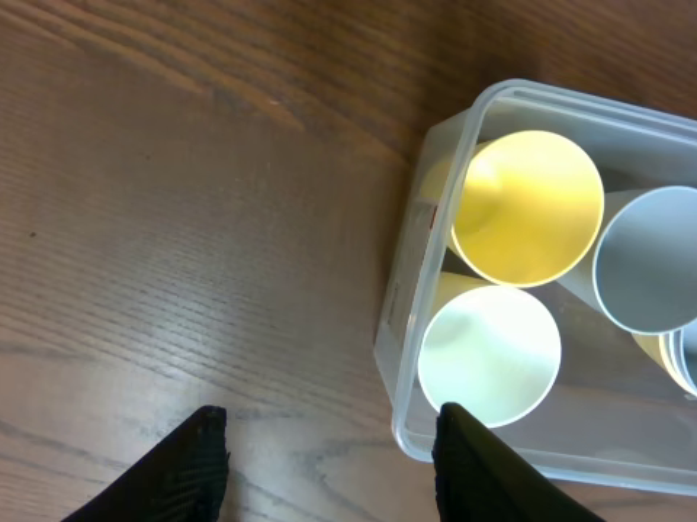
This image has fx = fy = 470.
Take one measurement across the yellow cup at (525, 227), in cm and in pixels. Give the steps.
Actual span: about 7.4 cm
Opposite edges: (511, 284), (549, 132)
Span in pixels = sqrt((549 - 511)^2 + (284 - 132)^2) = 157 px
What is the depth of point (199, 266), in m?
0.300
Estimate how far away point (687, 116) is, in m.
0.317
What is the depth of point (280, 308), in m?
0.312
